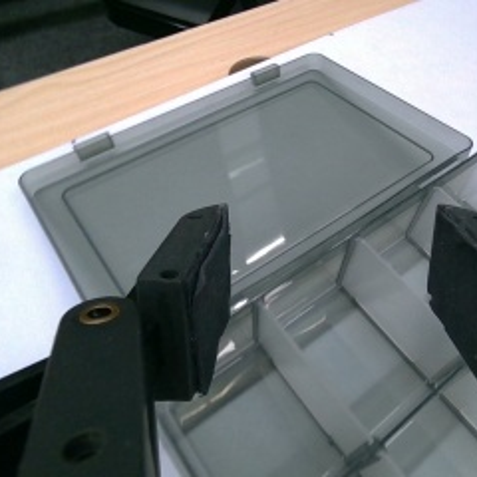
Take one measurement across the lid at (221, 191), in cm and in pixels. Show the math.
True span ≈ 20.9 cm
Edge pixels: (62, 255), (420, 112)
Apparent span = √((420 - 62)² + (255 - 112)²) = 386 px
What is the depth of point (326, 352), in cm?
19.1
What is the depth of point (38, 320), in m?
0.189
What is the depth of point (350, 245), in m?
0.179
